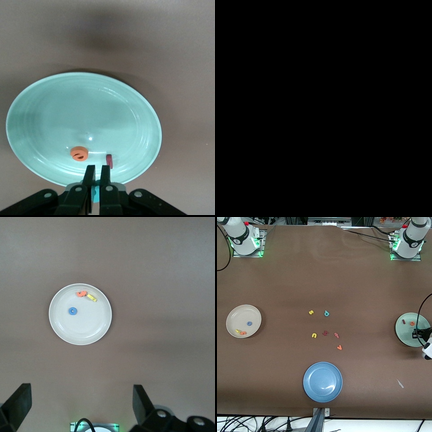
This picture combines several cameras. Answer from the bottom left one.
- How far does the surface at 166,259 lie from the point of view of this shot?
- Maybe 53.7 cm.
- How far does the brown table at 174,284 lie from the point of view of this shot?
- Maybe 55.7 cm.
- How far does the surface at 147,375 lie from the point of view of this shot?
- Maybe 63.5 cm.
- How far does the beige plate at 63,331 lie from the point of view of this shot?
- Maybe 57.0 cm.
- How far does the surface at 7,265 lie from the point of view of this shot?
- Maybe 51.7 cm.
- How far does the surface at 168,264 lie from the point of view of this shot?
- Maybe 54.0 cm.
